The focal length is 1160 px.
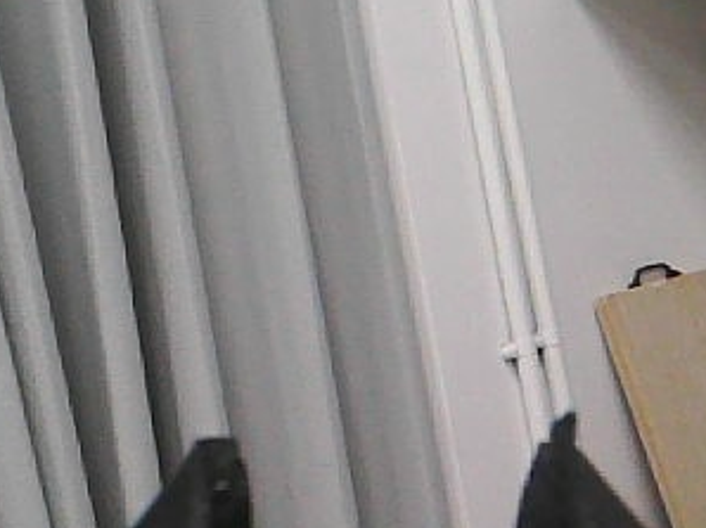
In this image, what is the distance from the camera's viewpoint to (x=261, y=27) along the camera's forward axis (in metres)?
0.93

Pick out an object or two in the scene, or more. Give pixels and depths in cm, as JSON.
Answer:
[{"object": "cutting board", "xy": [697, 406], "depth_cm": 130.8}]

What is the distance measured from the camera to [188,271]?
33.33 inches

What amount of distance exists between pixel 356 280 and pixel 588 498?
2.952 feet

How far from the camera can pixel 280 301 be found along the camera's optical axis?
36.37 inches

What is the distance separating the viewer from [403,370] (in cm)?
100.9

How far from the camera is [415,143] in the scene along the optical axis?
3.450ft

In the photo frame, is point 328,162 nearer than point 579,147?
Yes

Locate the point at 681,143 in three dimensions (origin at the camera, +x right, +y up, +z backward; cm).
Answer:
(41.1, 15.1, -144.6)

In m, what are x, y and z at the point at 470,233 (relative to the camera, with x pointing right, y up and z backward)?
(0.110, 0.029, -1.092)

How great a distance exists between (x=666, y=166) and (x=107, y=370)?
0.84 metres

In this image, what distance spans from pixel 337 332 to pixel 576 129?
1.407 feet

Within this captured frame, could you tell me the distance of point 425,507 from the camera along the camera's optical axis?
100.9cm

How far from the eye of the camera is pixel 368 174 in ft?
3.31

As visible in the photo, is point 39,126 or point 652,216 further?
point 652,216

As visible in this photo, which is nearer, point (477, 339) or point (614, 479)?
point (477, 339)

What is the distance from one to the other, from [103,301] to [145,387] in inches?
2.74

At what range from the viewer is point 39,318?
0.76 m
